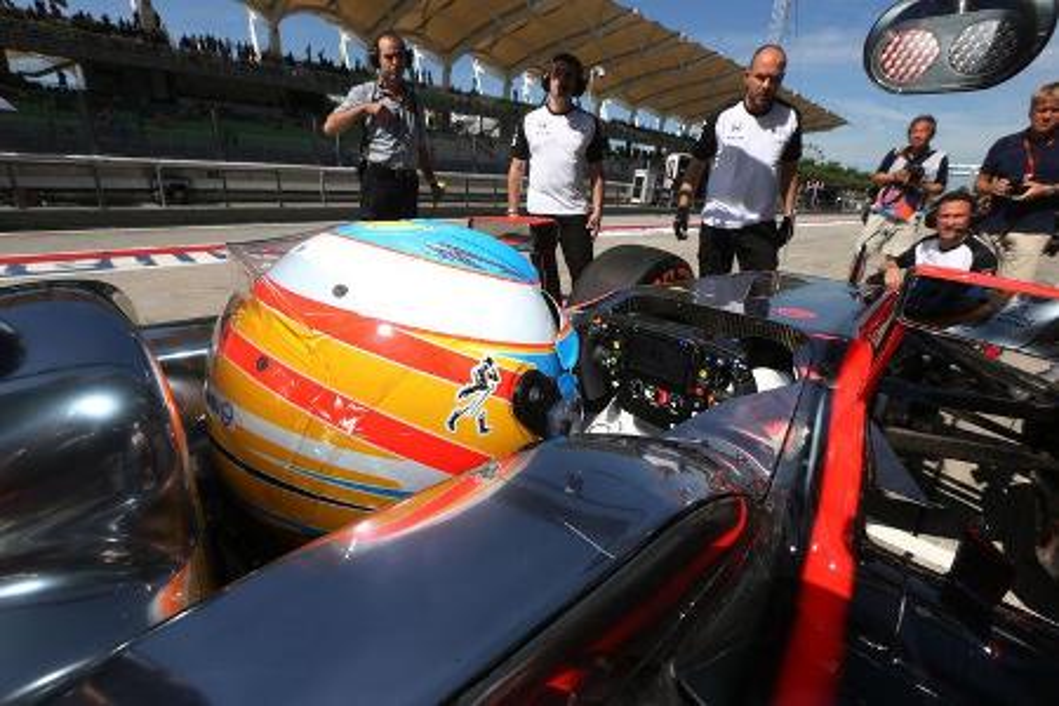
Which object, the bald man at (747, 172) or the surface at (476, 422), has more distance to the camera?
the bald man at (747, 172)
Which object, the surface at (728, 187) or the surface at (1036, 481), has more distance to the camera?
the surface at (728, 187)
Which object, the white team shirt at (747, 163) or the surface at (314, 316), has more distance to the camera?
the white team shirt at (747, 163)
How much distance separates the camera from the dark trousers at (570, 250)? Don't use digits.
four hundred twenty-four centimetres
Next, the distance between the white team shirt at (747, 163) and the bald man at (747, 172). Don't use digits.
four centimetres
